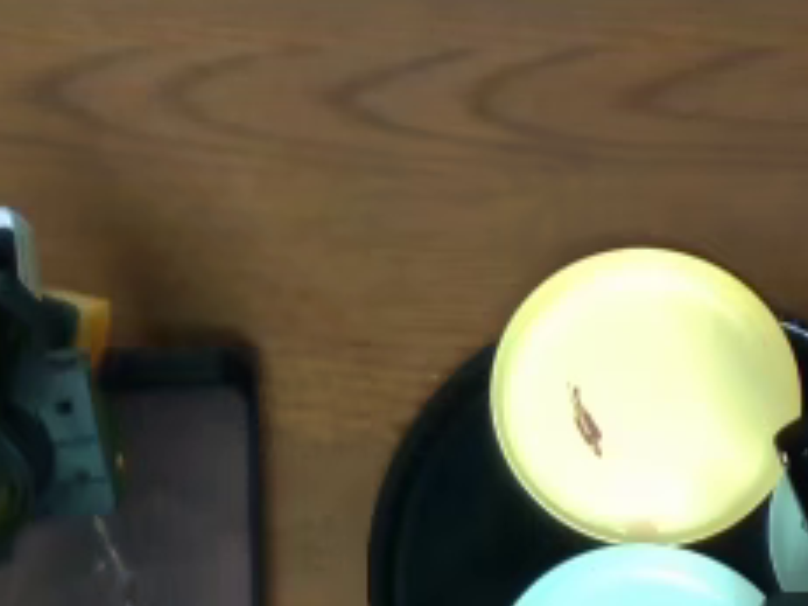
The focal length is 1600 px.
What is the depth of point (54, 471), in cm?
66.4
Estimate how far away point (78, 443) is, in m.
0.668
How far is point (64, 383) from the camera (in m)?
0.658
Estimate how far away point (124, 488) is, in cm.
67.6
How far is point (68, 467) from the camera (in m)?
0.673
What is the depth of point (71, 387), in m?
0.658
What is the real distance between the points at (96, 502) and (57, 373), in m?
0.058
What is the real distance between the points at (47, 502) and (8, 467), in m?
0.066
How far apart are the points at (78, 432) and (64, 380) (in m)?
0.023
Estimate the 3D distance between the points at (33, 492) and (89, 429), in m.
0.041
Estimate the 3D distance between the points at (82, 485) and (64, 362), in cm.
5.3
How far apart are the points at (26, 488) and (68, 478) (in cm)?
4.7
